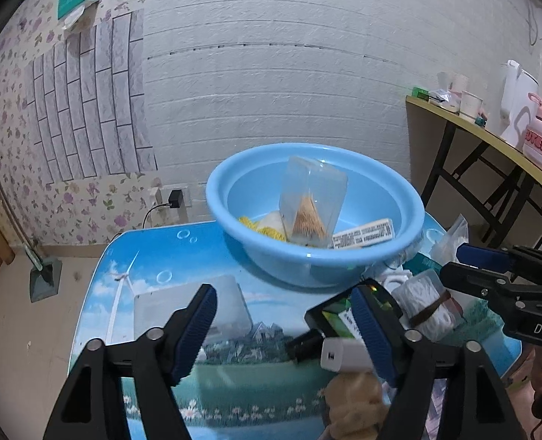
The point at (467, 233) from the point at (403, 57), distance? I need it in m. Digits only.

0.687

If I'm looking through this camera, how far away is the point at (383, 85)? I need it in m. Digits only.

0.610

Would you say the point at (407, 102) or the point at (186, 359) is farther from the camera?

point at (407, 102)

